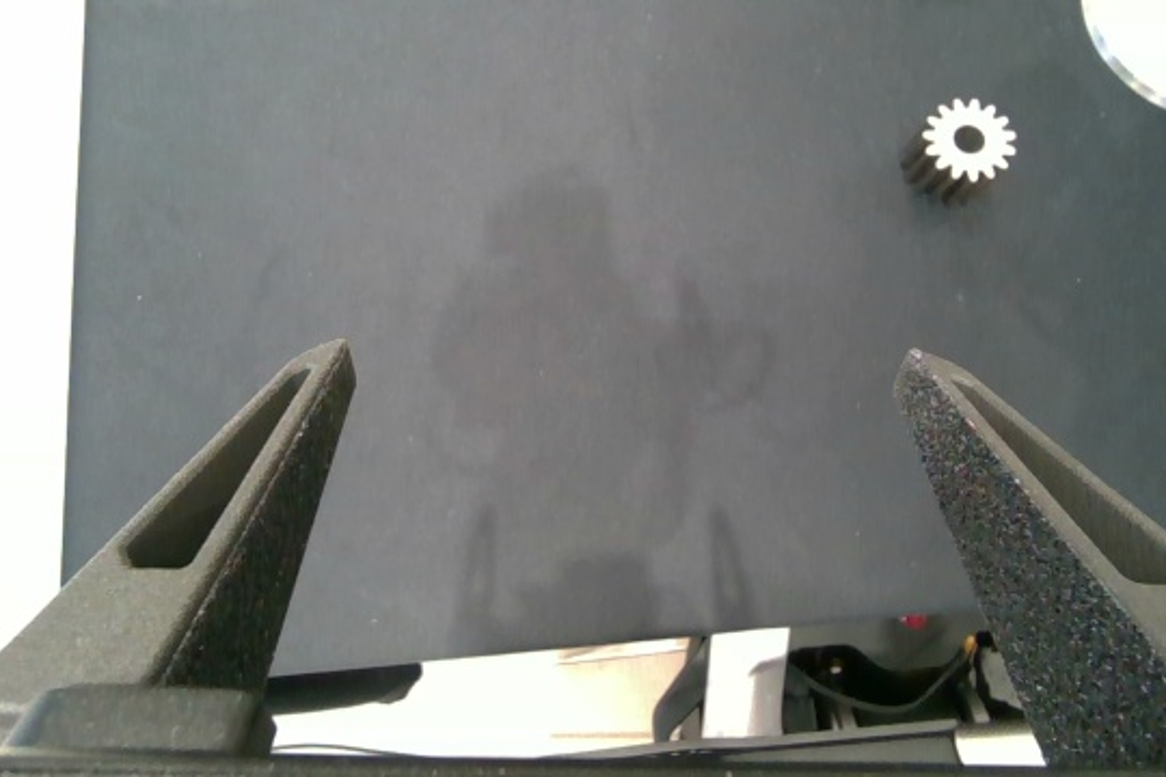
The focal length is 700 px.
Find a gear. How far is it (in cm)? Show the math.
Pixel: (964, 147)
Endpoints: (928, 121), (988, 180)
Apparent span = sqrt((988 - 928)^2 + (180 - 121)^2) = 84 px
Actual span: about 3.9 cm
Distance = focal length * actual span / apparent span = 700 * 3.9 / 84 = 32.5 cm
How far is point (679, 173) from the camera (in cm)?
35.6
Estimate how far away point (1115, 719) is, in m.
0.07
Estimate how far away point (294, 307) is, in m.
0.35
